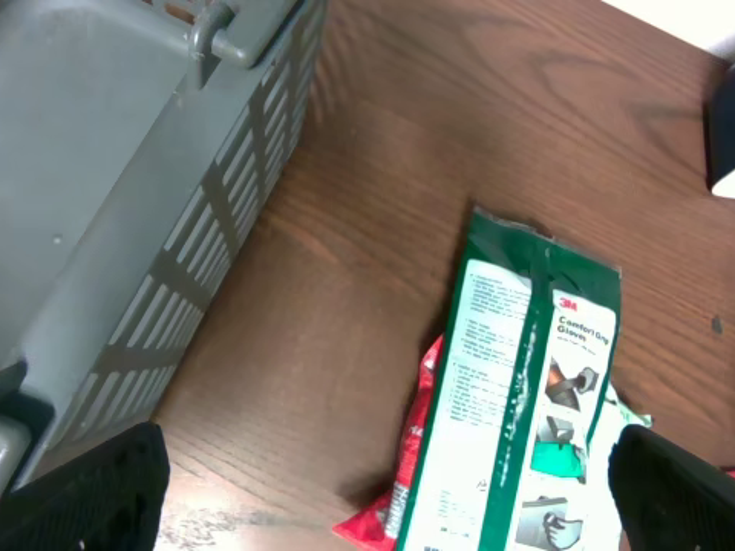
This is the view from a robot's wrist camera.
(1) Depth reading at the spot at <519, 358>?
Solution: roughly 0.352 m
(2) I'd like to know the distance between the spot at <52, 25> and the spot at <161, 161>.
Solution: roughly 0.321 m
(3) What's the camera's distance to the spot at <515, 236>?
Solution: roughly 0.386 m
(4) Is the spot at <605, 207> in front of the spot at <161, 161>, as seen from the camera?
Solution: no
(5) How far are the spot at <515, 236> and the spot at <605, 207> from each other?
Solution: roughly 0.113 m
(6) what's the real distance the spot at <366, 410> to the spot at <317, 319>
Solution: roughly 0.079 m
